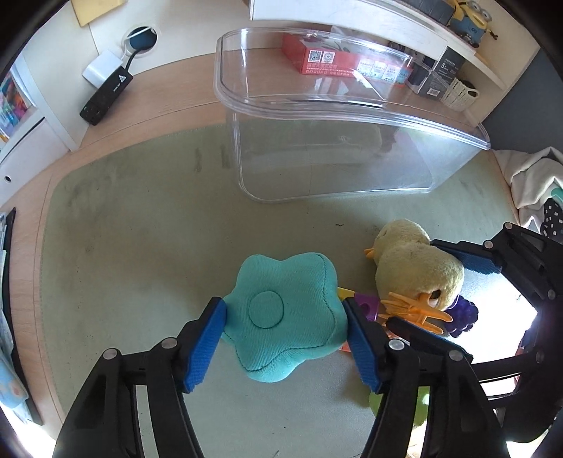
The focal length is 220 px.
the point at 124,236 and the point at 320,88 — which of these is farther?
the point at 320,88

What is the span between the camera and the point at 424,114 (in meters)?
0.258

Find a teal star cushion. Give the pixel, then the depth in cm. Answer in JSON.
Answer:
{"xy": [282, 310], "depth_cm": 10.6}

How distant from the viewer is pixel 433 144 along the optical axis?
11.7 centimetres

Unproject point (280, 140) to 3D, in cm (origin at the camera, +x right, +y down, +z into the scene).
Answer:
(-0.1, -5.5, 10.5)

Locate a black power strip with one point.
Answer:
(106,95)

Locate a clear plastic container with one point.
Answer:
(352, 116)

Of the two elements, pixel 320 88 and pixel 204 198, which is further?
pixel 320 88

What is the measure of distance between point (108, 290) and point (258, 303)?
13.4 cm

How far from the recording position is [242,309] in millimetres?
113

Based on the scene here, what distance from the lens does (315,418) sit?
0.404 ft

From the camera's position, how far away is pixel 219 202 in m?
0.167

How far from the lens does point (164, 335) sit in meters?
0.132

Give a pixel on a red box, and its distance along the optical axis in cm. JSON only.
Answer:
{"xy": [327, 60], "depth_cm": 22.3}

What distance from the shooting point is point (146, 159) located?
0.175m

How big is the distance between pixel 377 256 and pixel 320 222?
53 millimetres

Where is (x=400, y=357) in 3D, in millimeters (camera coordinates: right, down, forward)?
(45, 42, 65)

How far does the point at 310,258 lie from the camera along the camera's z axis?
117mm

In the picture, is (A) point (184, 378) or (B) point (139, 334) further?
(B) point (139, 334)

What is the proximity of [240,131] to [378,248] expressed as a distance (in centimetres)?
11.7

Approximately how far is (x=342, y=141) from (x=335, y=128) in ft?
0.048
